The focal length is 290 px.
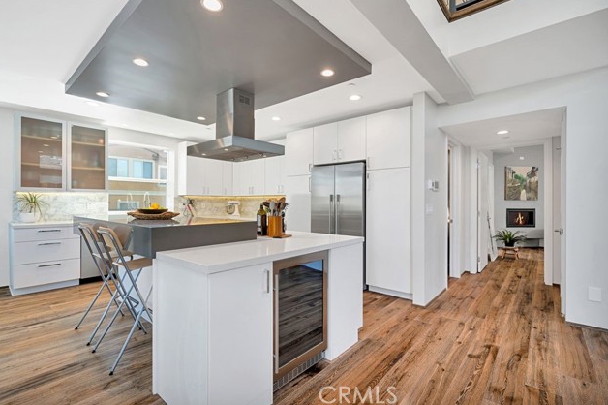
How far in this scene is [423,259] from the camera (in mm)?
3300

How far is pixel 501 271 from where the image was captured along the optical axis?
4982mm

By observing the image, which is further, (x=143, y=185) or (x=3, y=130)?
(x=143, y=185)

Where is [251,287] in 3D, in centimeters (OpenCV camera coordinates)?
(-28, 45, 158)

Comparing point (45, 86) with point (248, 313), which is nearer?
point (248, 313)

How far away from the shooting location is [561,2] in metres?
1.95

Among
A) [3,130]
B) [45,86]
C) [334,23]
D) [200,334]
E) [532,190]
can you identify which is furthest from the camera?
[532,190]

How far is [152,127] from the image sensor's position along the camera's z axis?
476 cm

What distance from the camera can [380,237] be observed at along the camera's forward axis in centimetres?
371

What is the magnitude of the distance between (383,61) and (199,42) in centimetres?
150

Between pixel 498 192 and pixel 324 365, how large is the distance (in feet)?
24.9

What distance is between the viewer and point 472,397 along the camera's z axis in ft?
5.78

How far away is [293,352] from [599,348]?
2449mm

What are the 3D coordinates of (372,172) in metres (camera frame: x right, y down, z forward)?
(0.88, -0.38, 3.79)

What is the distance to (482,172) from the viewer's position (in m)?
5.38

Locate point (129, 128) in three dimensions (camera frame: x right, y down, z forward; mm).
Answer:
(-2886, -1224, 4876)

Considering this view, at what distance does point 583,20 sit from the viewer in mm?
1933

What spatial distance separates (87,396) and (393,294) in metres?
3.09

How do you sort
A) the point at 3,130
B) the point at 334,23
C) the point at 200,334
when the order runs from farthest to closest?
the point at 3,130, the point at 334,23, the point at 200,334

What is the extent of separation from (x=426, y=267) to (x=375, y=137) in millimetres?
1699

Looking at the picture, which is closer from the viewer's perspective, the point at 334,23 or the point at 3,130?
the point at 334,23

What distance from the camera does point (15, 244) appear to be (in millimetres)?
3652

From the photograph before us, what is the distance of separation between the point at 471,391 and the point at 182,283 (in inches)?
72.7
